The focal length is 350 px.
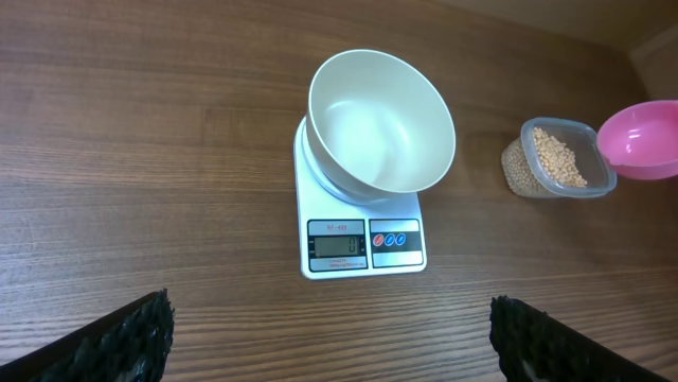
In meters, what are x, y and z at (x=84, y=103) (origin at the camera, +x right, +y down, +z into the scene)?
(-0.265, -0.091, 0.352)

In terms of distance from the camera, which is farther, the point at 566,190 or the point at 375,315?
the point at 566,190

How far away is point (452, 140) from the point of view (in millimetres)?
373

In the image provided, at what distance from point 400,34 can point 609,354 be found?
583mm

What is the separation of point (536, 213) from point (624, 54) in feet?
2.056

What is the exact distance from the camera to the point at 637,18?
0.742m

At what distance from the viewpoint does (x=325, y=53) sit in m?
0.493

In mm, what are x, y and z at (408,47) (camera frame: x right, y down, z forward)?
(111, -236, 561)

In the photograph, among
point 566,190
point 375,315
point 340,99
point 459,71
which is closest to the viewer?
point 375,315

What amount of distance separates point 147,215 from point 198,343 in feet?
0.429

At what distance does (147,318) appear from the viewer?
84 mm

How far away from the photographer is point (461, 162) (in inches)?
20.02

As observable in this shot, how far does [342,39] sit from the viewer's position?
0.514 metres

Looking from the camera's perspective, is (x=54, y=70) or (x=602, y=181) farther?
(x=602, y=181)

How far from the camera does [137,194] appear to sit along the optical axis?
0.338 meters

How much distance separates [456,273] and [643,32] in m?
0.805

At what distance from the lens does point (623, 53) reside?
2.744 ft

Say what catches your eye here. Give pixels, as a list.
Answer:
- clear tub (556, 157)
- scoop (641, 137)
